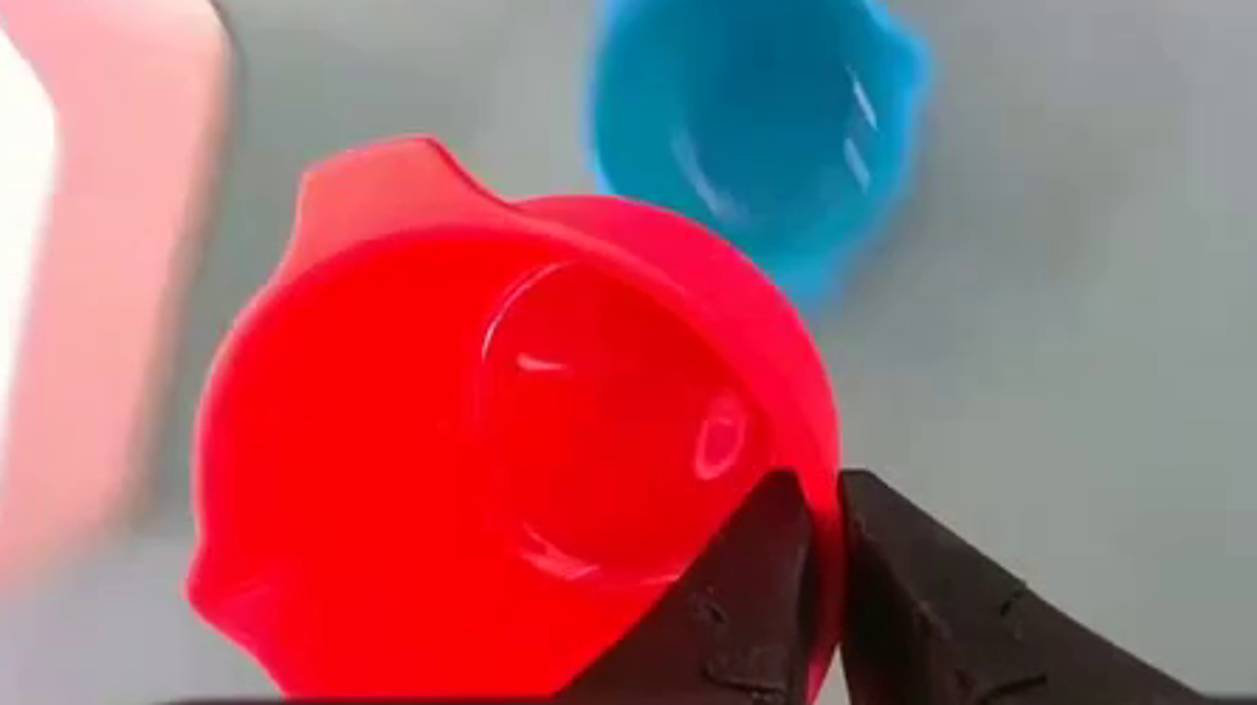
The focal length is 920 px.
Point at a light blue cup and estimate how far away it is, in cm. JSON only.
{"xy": [759, 117], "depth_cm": 23.3}
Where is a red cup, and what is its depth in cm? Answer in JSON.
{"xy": [505, 511], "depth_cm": 14.1}
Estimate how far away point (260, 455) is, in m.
0.117
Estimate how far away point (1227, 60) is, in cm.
21.5
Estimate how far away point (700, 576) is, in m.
0.076
